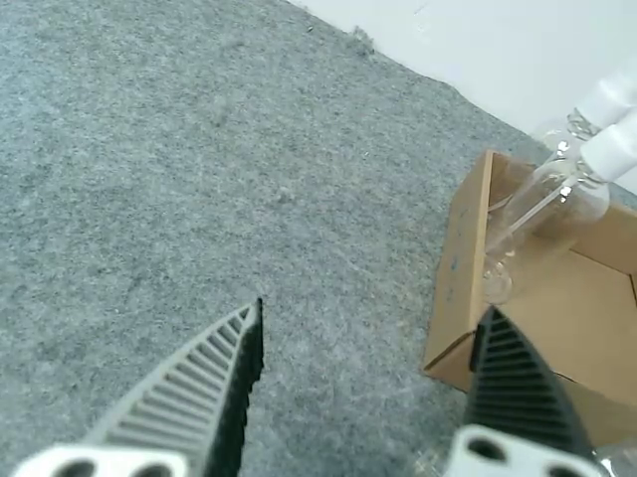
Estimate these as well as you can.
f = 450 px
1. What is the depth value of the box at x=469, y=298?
About 22.7 centimeters.
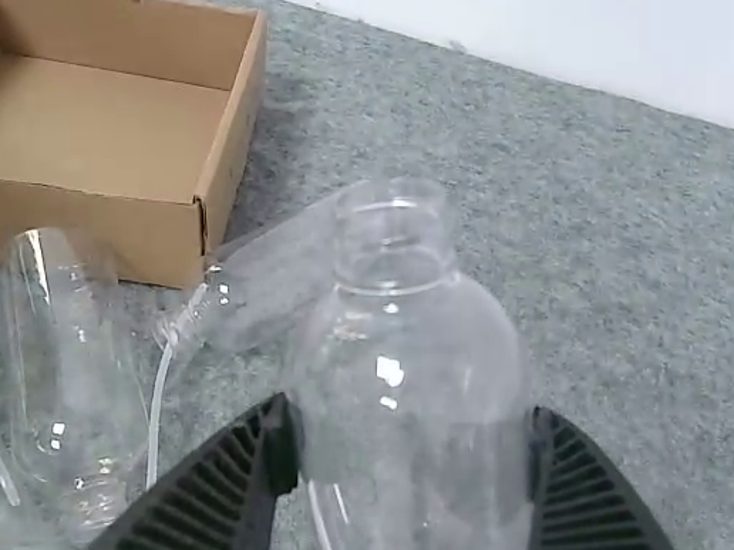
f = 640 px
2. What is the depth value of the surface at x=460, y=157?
About 36.7 centimeters.
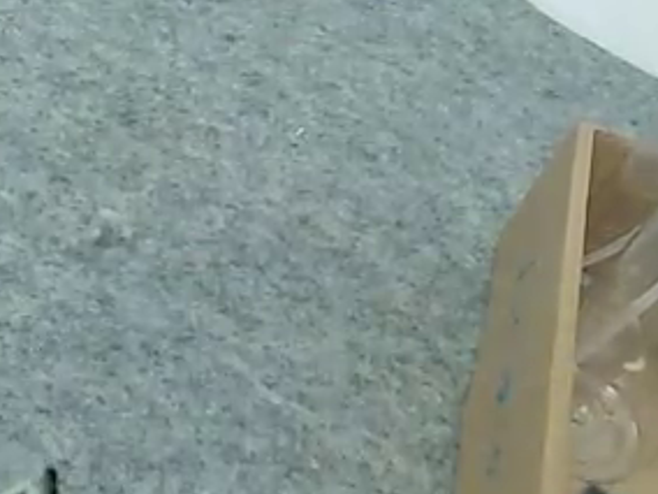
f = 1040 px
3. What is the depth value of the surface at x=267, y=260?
About 32.0 centimeters.
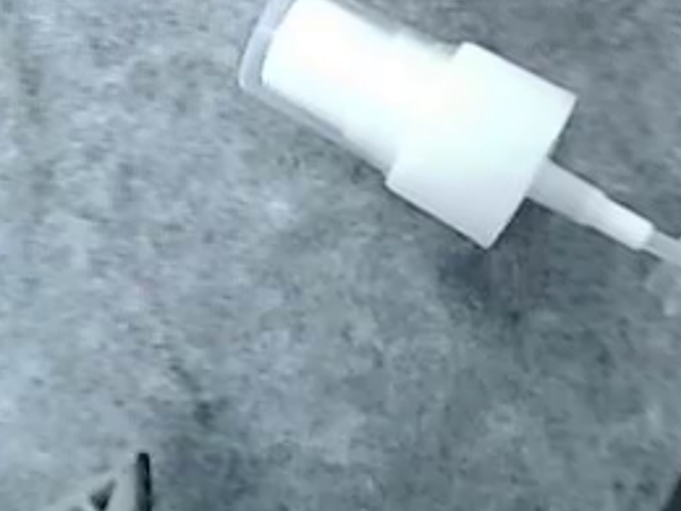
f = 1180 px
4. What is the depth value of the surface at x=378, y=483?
About 14.4 centimeters.
